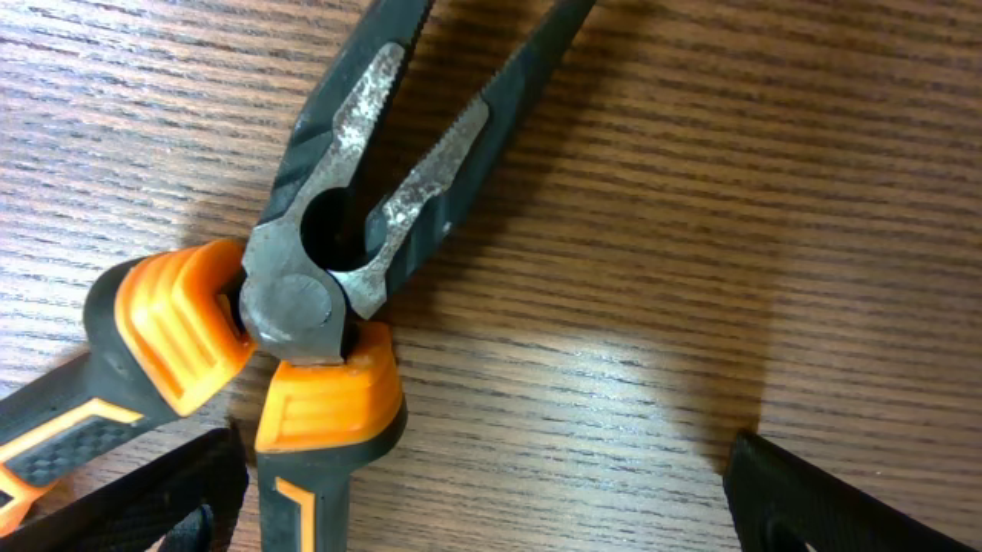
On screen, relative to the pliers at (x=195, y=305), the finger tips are lower.
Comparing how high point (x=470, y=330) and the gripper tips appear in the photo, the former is higher.
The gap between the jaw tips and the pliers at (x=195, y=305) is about 2.3 in.
